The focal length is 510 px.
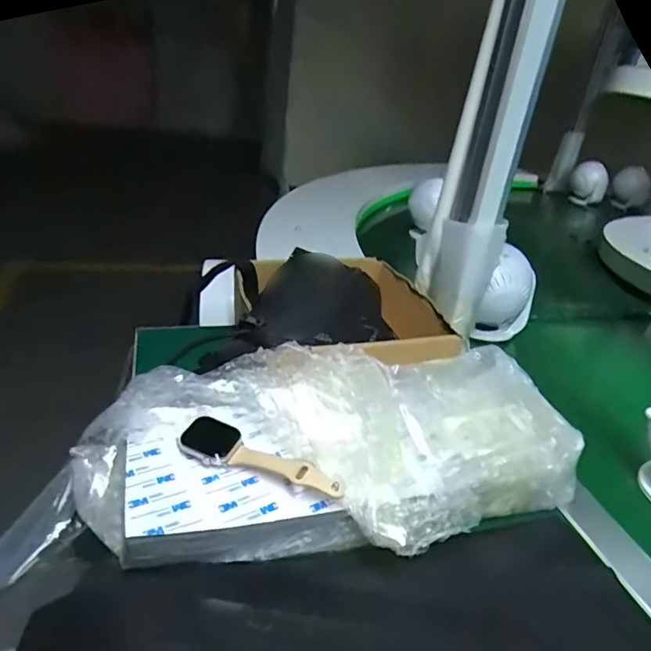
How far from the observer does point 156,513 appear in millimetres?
335

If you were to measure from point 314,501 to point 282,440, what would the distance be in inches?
2.37

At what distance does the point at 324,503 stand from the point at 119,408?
0.183m

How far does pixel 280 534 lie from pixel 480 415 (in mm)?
192

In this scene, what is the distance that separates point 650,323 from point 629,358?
7.4cm

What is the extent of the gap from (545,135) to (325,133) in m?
0.934

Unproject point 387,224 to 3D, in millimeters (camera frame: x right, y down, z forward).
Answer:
(174, -283, 1423)

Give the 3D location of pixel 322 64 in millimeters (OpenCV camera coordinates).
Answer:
(-5, -458, 892)

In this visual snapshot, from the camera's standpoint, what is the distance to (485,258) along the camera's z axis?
1.843ft

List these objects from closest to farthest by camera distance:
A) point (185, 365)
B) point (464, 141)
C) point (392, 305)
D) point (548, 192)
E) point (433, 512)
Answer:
point (433, 512), point (185, 365), point (464, 141), point (392, 305), point (548, 192)

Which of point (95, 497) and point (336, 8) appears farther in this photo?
point (336, 8)

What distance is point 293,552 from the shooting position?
0.356 m

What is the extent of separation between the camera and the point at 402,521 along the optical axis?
0.348 metres

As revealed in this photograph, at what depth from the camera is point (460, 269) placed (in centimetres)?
56.9

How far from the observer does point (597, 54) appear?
5.194 ft

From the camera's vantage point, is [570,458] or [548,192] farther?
[548,192]

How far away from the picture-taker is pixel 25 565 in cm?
37.7

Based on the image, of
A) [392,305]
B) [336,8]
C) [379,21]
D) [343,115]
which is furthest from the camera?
[343,115]

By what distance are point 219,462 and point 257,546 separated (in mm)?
65

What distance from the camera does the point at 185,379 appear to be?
427 mm

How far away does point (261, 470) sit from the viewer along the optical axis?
0.375 m

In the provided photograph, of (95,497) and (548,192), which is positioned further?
(548,192)

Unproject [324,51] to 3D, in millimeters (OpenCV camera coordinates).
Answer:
(-2, -467, 867)
